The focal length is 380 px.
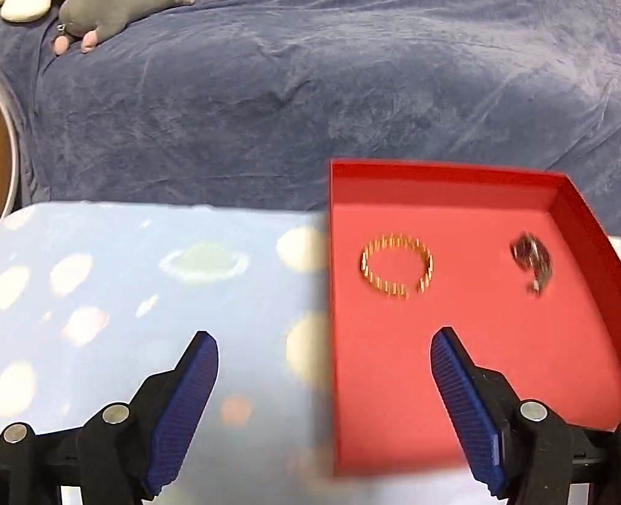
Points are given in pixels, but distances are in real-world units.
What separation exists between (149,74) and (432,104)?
0.591 m

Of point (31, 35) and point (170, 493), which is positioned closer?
point (170, 493)

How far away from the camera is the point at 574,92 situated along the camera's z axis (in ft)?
2.007

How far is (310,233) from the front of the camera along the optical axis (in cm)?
32.2

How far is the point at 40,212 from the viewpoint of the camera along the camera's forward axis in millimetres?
350

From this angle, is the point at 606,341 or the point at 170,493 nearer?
the point at 170,493

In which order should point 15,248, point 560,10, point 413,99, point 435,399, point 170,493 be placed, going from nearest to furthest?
point 170,493
point 435,399
point 15,248
point 413,99
point 560,10

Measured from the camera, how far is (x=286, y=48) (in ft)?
2.216

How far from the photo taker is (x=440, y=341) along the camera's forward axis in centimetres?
10.9

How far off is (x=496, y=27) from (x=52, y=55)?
46.25 inches

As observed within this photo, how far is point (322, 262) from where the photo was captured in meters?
0.301

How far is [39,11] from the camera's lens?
648 mm

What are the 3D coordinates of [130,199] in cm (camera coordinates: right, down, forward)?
(-45.8, -13.2, 88.0)

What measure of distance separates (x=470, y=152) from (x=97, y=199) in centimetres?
91.1

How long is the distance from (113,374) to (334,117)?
0.618 m

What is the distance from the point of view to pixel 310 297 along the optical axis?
279 millimetres

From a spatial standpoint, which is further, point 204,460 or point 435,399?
point 435,399

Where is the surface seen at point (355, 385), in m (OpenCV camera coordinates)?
(0.028, 0.085, 0.231)

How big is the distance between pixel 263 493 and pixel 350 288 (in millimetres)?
159

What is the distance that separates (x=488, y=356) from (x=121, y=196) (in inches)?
35.73

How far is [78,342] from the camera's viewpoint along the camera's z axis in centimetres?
24.8

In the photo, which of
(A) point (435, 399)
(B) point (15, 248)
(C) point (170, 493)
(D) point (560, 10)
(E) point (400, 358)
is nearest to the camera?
(C) point (170, 493)

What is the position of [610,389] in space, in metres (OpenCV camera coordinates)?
(0.230, 0.109, 0.209)
